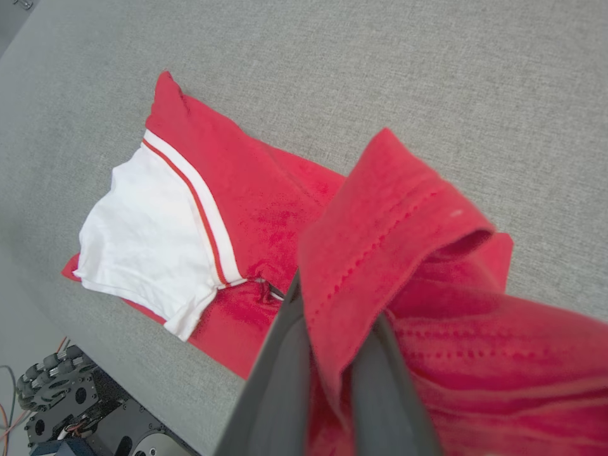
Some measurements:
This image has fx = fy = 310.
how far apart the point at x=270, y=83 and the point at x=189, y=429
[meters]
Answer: 0.272 meters
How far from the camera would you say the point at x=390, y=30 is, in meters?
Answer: 0.227 meters
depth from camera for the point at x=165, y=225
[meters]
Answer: 0.230 meters
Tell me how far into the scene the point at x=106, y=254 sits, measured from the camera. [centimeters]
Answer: 24.6 centimeters
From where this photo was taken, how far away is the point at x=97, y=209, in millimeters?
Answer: 249 millimeters
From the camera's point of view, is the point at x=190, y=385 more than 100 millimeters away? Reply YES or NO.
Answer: YES
